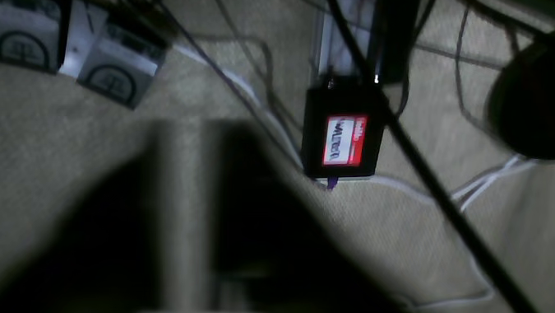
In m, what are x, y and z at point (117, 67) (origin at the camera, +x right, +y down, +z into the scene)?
(-0.212, -0.118, 0.562)

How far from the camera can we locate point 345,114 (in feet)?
1.957

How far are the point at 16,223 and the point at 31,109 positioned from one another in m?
0.240

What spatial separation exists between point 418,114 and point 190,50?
35.3 centimetres

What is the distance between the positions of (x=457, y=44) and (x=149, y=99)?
429mm

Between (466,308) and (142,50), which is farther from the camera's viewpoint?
(466,308)

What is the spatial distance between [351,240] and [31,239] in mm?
579

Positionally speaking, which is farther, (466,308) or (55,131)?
(466,308)

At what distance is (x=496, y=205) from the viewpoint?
0.826m

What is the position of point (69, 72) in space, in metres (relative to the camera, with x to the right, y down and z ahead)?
(-0.281, -0.114, 0.566)

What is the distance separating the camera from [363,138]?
61.5 centimetres

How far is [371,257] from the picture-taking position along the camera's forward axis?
2.880ft

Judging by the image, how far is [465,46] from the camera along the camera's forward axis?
2.158 feet

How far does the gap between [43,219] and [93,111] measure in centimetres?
24.3

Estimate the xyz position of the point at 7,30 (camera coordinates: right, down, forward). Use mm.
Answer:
(-338, -160, 512)

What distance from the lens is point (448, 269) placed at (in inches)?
35.87

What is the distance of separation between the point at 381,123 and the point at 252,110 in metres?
0.174

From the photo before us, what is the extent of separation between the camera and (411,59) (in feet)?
2.161

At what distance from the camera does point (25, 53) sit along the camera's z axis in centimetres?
53.4

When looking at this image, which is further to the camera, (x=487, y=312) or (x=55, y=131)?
(x=487, y=312)

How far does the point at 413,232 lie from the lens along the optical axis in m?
0.846
